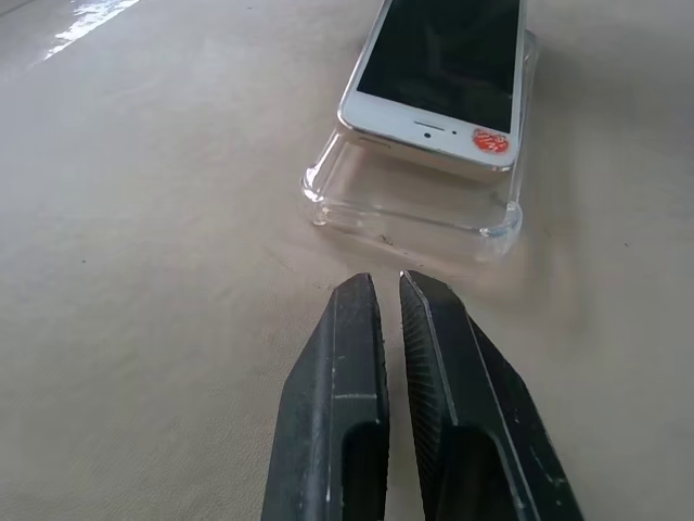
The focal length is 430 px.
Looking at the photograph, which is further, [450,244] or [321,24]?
[321,24]

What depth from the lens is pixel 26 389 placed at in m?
0.088

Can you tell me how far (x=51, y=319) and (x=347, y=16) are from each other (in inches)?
6.61

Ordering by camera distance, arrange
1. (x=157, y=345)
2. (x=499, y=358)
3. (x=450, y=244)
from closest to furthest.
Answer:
(x=499, y=358), (x=157, y=345), (x=450, y=244)

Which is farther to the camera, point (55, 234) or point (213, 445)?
point (55, 234)

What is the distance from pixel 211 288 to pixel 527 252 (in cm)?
8.7

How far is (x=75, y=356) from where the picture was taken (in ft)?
0.302

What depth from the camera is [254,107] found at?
14.7 cm

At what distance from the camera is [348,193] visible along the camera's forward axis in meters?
0.123

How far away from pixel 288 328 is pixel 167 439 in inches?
1.32

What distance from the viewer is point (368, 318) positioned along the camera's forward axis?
3.18 inches

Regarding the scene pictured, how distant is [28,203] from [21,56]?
0.083 meters

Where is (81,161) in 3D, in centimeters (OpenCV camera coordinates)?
(-7.9, -3.0, 12.6)

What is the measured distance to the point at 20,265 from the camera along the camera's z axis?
0.104m

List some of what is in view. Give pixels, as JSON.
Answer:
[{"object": "thin clear plastic phone case", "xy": [412, 212]}]

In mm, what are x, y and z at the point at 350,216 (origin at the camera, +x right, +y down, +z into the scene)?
(1, -13, 119)

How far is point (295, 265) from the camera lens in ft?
0.364

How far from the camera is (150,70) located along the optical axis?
16.0 centimetres
